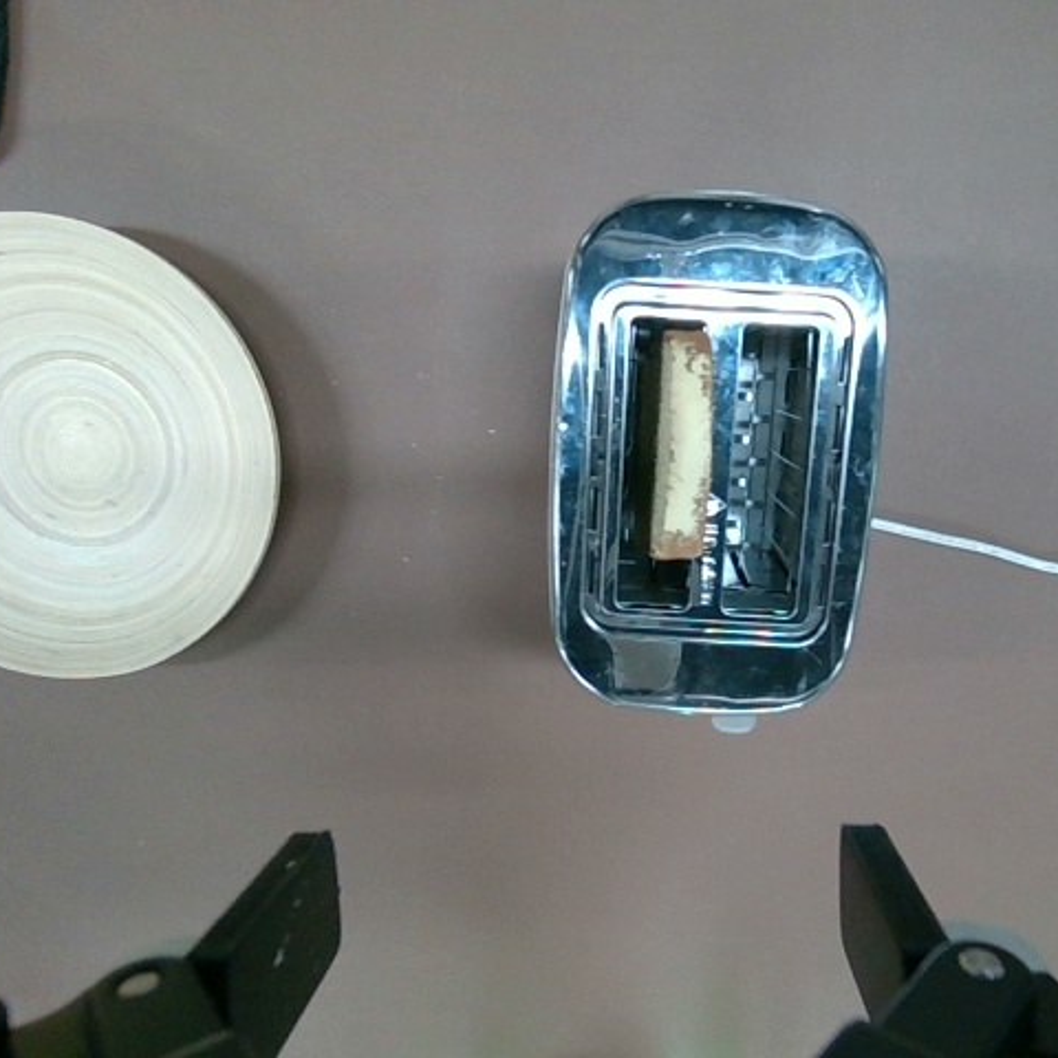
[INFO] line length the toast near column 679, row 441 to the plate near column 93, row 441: 45 cm.
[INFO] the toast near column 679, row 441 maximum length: 10 cm.
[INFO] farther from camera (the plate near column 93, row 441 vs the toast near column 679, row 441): The plate.
